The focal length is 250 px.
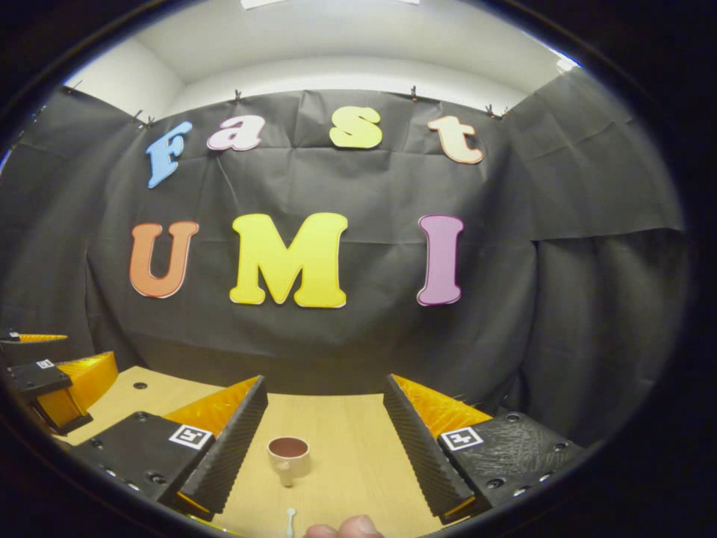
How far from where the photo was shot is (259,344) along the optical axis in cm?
62.7

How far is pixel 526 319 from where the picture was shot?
70.7 centimetres

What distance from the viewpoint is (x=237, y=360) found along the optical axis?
611mm

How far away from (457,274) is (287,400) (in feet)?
2.233

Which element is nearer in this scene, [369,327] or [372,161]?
[369,327]

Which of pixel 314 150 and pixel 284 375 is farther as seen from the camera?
pixel 314 150

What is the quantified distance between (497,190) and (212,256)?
1.036 m

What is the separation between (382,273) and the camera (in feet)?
2.277

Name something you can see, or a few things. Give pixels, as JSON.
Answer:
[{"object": "upright beige cup", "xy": [287, 457]}]

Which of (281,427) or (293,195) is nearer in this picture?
(281,427)

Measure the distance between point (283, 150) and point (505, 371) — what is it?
48.28 inches

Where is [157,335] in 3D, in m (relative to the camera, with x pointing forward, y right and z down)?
(0.562, -0.670, 0.252)

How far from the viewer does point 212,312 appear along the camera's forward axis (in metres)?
0.620

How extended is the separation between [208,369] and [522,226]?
1244mm

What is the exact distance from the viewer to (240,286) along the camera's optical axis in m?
0.648

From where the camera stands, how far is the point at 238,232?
671 millimetres

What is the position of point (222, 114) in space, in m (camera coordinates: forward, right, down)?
(0.717, -0.567, -0.795)

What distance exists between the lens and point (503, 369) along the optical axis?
0.696 m
